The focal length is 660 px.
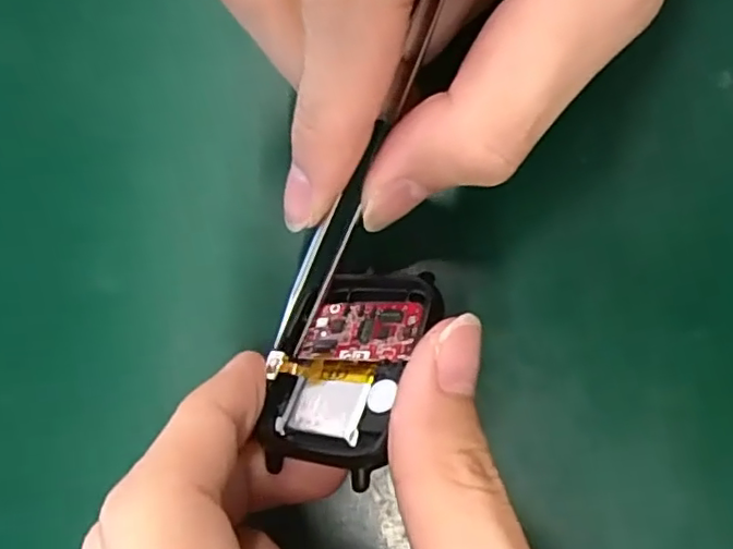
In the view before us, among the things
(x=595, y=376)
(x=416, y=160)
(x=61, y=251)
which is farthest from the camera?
(x=61, y=251)

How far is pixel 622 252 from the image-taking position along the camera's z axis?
16.3cm

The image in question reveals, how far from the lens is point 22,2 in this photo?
0.215 m

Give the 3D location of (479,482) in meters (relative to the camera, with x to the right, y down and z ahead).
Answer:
(0.020, 0.036, 0.114)

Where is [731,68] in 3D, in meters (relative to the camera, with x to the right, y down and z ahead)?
(0.094, -0.053, 0.169)

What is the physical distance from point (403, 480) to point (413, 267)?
0.193 feet

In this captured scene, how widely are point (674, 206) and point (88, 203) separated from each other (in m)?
0.200

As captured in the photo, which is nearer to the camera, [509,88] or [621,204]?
[509,88]

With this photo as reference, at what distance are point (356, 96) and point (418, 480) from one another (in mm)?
70

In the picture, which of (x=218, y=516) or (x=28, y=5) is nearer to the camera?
(x=218, y=516)

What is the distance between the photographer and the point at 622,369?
15.6cm

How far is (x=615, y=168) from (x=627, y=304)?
0.112ft

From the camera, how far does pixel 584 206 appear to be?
0.163 metres

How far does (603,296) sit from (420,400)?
0.217 ft

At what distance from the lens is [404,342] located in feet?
0.458

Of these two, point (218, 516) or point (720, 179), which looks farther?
point (720, 179)

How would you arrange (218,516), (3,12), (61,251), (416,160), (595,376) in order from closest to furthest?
(218,516) → (416,160) → (595,376) → (3,12) → (61,251)

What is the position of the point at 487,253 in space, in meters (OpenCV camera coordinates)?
(0.030, -0.005, 0.162)

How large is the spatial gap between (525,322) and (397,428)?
5.5 cm

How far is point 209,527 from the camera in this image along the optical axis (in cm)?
10.1

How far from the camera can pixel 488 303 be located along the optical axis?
16.0 centimetres

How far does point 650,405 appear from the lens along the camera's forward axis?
0.503 ft

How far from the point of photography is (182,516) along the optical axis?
101 mm
